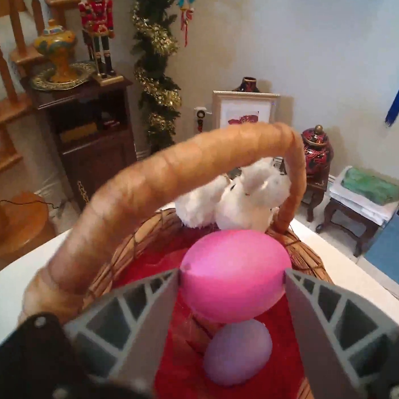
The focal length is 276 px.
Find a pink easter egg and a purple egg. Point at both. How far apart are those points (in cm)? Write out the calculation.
Pink easter egg: pixel (234, 274), depth ≈ 10.8 cm
Purple egg: pixel (236, 358), depth ≈ 17.9 cm
Difference across the image ≈ 7.7 cm
Depth difference = 17.9 − 10.8 = 7.1 cm
Total distance = √(difference across the image² + depth difference²) = √(7.7² + 7.1²) = 10.5 cm
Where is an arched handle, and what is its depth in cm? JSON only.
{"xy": [148, 176], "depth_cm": 6.9}
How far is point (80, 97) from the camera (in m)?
0.890
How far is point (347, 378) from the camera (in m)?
0.064
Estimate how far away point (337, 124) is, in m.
1.372
